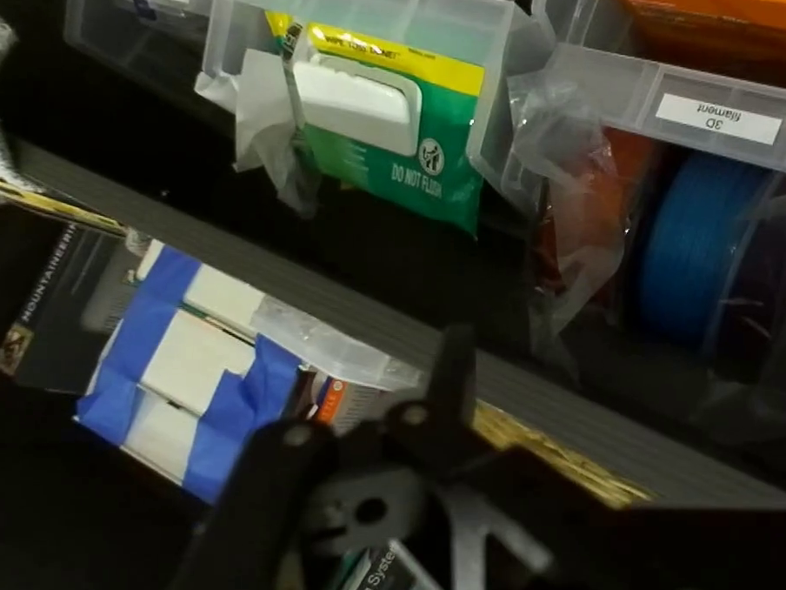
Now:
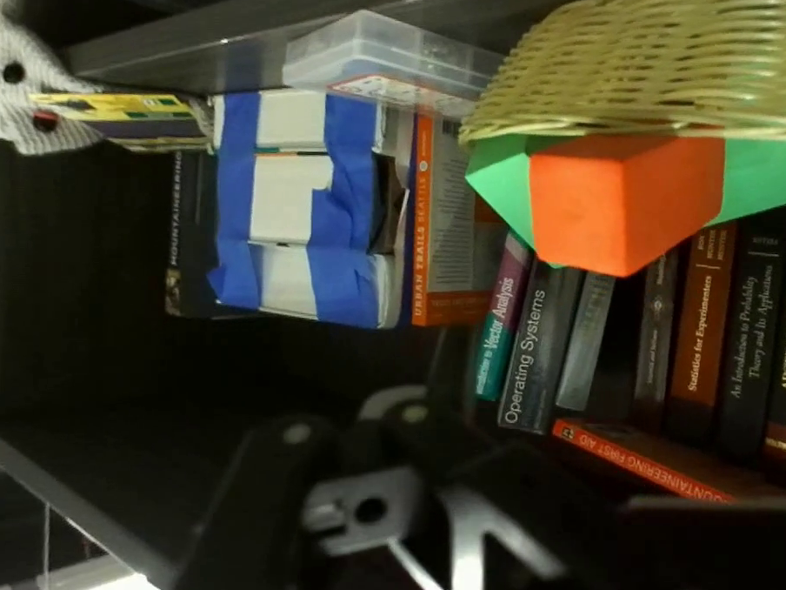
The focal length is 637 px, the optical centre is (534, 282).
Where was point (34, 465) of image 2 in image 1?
out of view
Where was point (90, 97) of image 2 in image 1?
[26, 193]
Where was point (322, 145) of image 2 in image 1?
[250, 335]
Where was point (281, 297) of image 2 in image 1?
[149, 444]
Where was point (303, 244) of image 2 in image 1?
[195, 415]
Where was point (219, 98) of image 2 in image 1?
[162, 238]
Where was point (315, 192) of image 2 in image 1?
[226, 373]
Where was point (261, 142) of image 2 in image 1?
[188, 299]
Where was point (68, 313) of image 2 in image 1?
out of view
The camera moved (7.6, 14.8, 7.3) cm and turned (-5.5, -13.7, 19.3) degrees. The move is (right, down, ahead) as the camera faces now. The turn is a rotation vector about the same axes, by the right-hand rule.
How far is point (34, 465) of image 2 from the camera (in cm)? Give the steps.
In image 1: out of view, so can't triangulate
Estimated depth ~ 58.9 cm
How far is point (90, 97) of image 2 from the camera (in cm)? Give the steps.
In image 1: (26, 193)
Lens distortion: small
Corrected for the turn = (26, 193) rotated by (5.5, 13.7, -19.3) degrees = (225, 275)
Shift in y = 275 - 97 = 178 px
Pixels from centre = 275 - 282 = -7 px
Depth = (focal length * move down - pixels from centre * move ahead) / shift = (637 * 14.8 - (-7) * 7.3) / 178 = (9427.6 - (-51.1)) / 178 = 9478.7 / 178 = 53.3 cm
